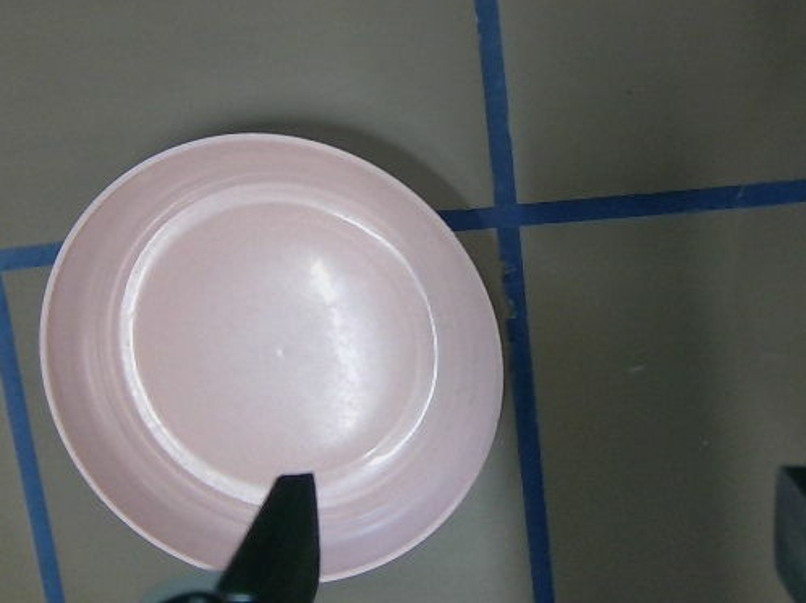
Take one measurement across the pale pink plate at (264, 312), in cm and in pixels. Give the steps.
Physical size: about 20.4 cm
Edges: (40, 329), (501, 379)
Size in the image = sqrt((501 - 40)^2 + (379 - 329)^2) = 464 px
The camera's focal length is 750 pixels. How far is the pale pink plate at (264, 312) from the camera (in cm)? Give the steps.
Distance from the camera = focal length * physical size / size in the image = 750 * 20.4 / 464 = 33.0 cm
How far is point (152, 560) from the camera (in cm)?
36.9
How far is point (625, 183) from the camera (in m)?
0.33
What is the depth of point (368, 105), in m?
0.33
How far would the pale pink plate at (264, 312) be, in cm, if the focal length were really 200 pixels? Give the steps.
Distance from the camera = focal length * physical size / size in the image = 200 * 20.4 / 464 = 8.8 cm
